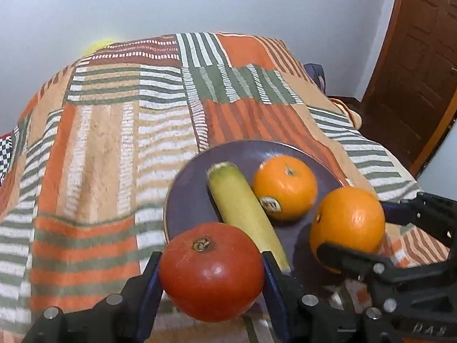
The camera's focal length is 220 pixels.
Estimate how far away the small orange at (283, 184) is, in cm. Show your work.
Real span ≈ 6.0 cm
Opposite edges: (268, 159), (303, 214)
Apparent span = √((303 - 268)² + (214 - 159)²) = 65 px
Depth = focal length · real span / apparent span = 220 · 6.0 / 65 = 20.3 cm
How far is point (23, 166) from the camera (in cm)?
25.9
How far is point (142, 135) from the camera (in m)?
0.29
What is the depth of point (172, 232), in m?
0.19
